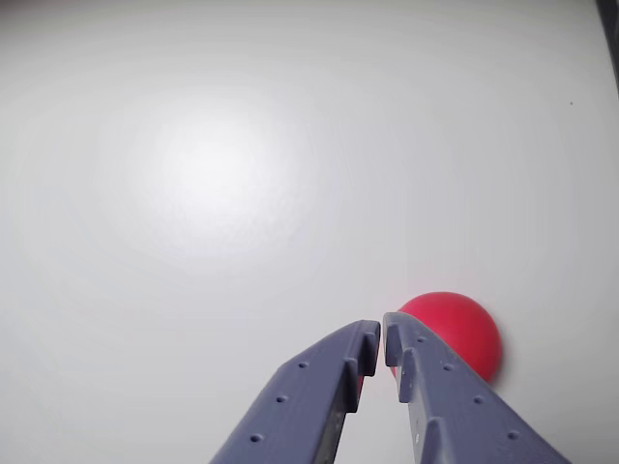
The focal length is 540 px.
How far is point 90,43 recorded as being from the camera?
1.040 feet

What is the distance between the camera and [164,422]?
29.0 cm

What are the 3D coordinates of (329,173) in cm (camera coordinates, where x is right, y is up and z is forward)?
(-1.1, 3.2, 30.9)

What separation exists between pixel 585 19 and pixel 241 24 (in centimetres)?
24.8

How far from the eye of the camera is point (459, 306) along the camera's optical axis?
10.56 inches

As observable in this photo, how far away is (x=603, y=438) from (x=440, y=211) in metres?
0.194

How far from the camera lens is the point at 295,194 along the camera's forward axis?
12.08 inches

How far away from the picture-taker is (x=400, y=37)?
0.320 meters

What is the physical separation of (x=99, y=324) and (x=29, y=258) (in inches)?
2.85

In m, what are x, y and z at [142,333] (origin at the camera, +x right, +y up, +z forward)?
(-0.125, -0.063, 0.296)

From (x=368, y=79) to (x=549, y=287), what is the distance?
0.170 metres

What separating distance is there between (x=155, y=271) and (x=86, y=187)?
0.247ft

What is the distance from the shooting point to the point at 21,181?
0.304 meters

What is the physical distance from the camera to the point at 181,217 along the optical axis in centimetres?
30.4

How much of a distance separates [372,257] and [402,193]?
4.1 centimetres

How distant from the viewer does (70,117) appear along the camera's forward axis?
31.0 centimetres

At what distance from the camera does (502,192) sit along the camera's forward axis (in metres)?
0.310

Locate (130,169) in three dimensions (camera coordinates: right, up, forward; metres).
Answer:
(-0.137, 0.037, 0.307)
